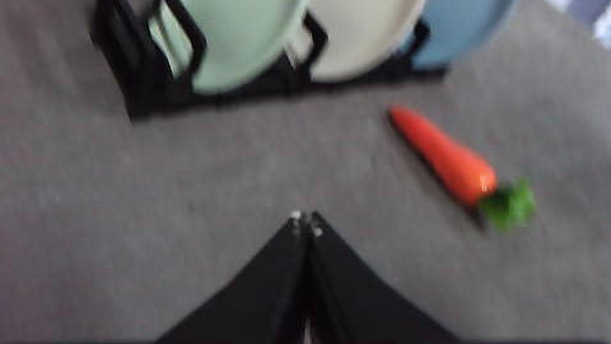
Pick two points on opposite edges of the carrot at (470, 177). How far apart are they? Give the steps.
Real span ≈ 14.9 cm
Endpoints: (401, 134), (530, 215)
Apparent span = √((530 - 401)² + (215 - 134)²) = 152 px
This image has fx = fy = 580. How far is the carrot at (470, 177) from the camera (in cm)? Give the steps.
Depth = focal length × real span / apparent span = 580 × 14.9 / 152 = 56.9 cm
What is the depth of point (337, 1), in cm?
60.4
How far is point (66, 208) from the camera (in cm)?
41.5
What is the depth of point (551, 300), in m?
0.507
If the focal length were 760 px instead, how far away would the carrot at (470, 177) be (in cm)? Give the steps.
Depth = focal length × real span / apparent span = 760 × 14.9 / 152 = 74.5 cm
